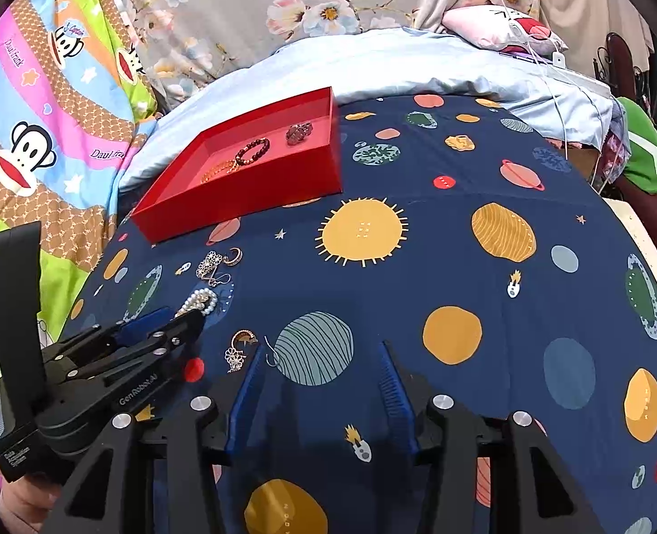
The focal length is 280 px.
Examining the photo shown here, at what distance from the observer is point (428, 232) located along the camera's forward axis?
0.192 metres

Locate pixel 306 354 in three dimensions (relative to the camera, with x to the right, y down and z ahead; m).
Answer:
(-0.013, 0.051, 0.158)

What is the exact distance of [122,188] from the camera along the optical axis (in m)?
0.472

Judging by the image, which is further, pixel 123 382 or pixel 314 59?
pixel 314 59

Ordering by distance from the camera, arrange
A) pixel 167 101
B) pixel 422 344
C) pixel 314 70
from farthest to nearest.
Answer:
pixel 167 101 > pixel 314 70 > pixel 422 344

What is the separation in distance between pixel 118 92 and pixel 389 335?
41.69 inches

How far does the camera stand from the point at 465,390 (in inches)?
4.68

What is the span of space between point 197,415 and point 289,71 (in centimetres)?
86.2

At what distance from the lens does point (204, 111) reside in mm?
599

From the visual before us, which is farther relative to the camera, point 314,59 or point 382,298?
point 314,59

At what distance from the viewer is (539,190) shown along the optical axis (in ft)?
0.627

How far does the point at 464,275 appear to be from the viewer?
162 millimetres

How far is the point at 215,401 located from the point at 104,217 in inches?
22.08

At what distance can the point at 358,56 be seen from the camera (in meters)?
0.647

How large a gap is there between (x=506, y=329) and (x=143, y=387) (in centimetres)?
19.3

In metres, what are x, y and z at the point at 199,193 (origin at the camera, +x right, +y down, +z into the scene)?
(-0.124, -0.072, 0.244)

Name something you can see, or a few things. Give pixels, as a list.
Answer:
- pearl bracelet [200,301]

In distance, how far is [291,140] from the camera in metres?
0.350
